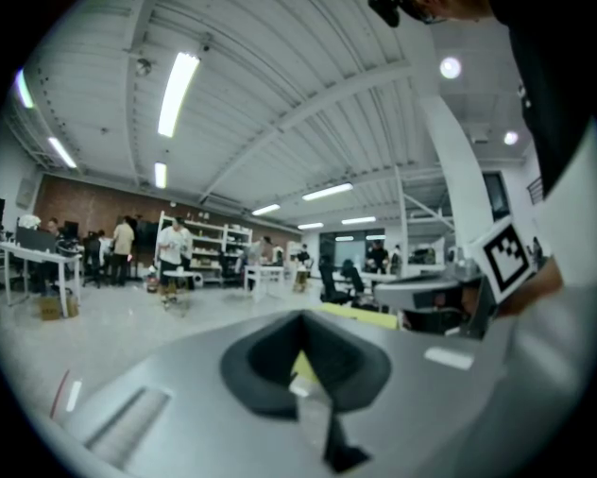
- Depth estimate for the cloth located at (361, 316), please. Round it.
- 0.9 metres
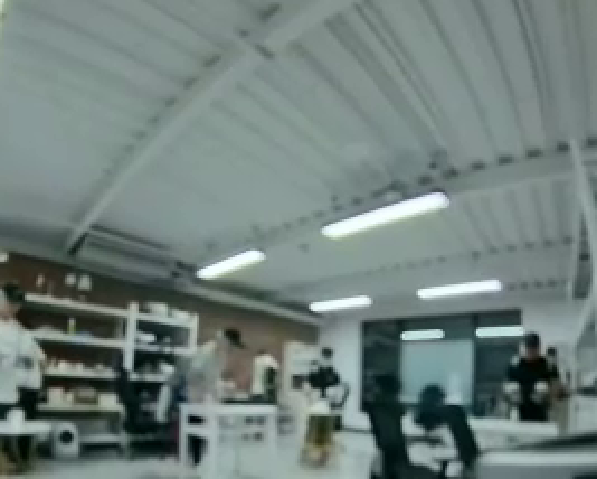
- Depth estimate for the surface at (202, 148), please. Round it.
- 2.9 metres
